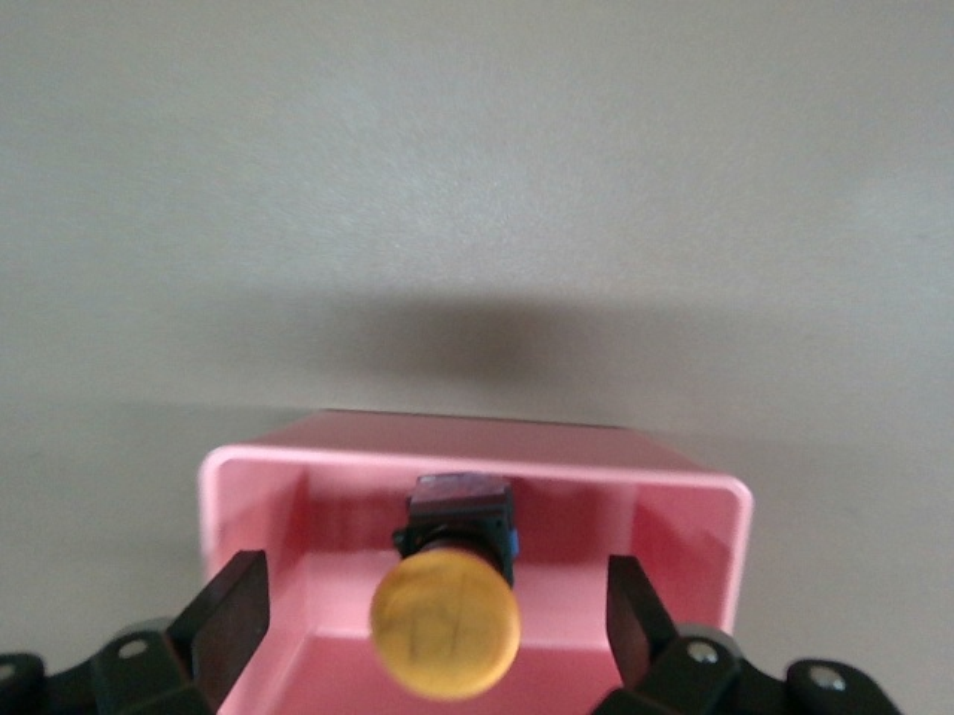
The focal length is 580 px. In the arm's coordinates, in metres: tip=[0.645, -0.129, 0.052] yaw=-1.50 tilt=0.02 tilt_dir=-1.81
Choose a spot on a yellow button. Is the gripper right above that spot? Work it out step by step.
Yellow button: pixel (444, 627)
Going straight down, the gripper lands at: (442, 569)
Error right in the image ≈ 0.001 m
Error up in the image ≈ 0.000 m
Image right, in the arm's axes = (cos(yaw), sin(yaw)) = (cos(-1.50), sin(-1.50)) = (0.071, -0.997)
Image up, in the arm's axes = (-sin(yaw), cos(yaw)) = (0.997, 0.071)
Move = error right × image right + error up × image up = 0.001 × (0.071, -0.997) + 0.000 × (0.997, 0.071) = (0.000, -0.001) m
Goal = tip + move = (0.645, -0.129) + (0.000, -0.001) = (0.645, -0.130) m
Distance to move = √(0.000² + (-0.001)²) = 0.001 m
Lined up (within 0.02 m)? 0.001 < 0.02, so yes
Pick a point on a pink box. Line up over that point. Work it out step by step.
Pink box: pixel (477, 455)
Going straight down, the gripper lands at: (442, 569)
Error right in the image ≈ 0.010 m
Error up in the image ≈ 0.032 m
Image right, in the arm's axes = (cos(yaw), sin(yaw)) = (cos(-1.50), sin(-1.50)) = (0.071, -0.997)
Image up, in the arm's axes = (-sin(yaw), cos(yaw)) = (0.997, 0.071)
Move = error right × image right + error up × image up = 0.010 × (0.071, -0.997) + 0.032 × (0.997, 0.071) = (0.033, -0.008) m
Goal = tip + move = (0.645, -0.129) + (0.033, -0.008) = (0.678, -0.137) m
Distance to move = √(0.033² + (-0.008)²) = 0.034 m
Lined up already (within 0.02 m)? 0.034 ≥ 0.02, so no
